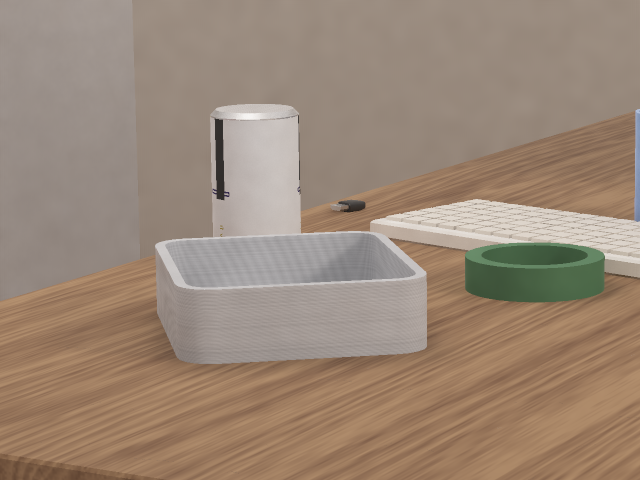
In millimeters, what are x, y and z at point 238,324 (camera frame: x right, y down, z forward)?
(-50, 52, 1355)

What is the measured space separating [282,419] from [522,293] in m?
0.344

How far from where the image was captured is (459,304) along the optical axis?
151.8 centimetres

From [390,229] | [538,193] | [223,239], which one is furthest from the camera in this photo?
[538,193]

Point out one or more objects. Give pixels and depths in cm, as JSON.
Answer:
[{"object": "can", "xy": [255, 170], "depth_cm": 160.7}]

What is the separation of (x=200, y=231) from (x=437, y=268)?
11.849 feet

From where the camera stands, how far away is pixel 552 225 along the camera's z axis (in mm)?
1723

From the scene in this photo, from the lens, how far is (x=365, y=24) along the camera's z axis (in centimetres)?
526.6

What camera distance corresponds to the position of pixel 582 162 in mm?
2167

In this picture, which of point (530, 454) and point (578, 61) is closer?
point (530, 454)

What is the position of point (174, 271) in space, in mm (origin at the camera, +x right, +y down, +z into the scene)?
(-93, 20, 1407)

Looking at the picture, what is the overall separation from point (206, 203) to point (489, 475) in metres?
4.140

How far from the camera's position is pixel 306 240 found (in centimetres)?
153.1

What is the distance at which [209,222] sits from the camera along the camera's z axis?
17.194 ft

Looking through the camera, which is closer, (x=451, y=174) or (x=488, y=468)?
(x=488, y=468)

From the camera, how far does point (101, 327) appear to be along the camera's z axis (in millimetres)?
1465

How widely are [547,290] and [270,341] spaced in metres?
0.249

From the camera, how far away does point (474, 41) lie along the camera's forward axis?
5.351 m
